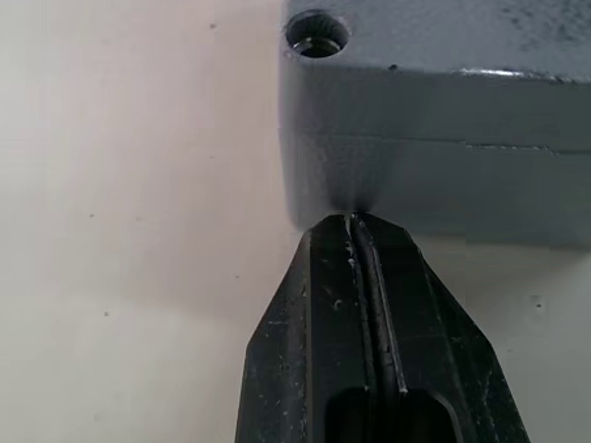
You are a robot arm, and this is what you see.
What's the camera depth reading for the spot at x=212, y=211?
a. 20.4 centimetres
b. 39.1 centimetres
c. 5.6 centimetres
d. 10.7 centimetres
d. 10.7 centimetres

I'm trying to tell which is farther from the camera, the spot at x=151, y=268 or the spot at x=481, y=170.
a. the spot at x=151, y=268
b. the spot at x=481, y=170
a. the spot at x=151, y=268

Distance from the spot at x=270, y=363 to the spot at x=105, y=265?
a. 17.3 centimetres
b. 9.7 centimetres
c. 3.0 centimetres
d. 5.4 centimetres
d. 5.4 centimetres

